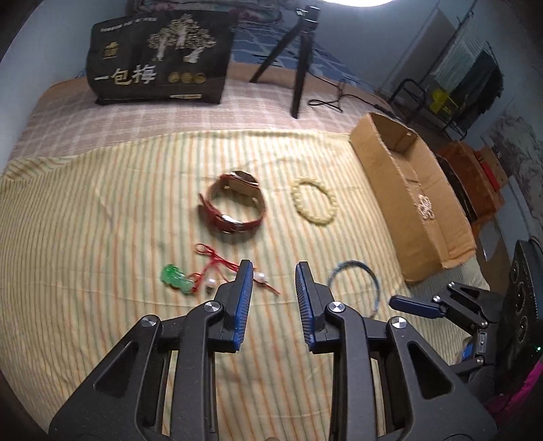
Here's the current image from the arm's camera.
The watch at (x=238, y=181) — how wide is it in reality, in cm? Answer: Maybe 5.8 cm.
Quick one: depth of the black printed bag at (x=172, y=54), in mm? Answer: Roughly 200 mm from the viewpoint.
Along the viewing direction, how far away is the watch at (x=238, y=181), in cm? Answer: The camera is 20.0 cm from the watch at (x=238, y=181).
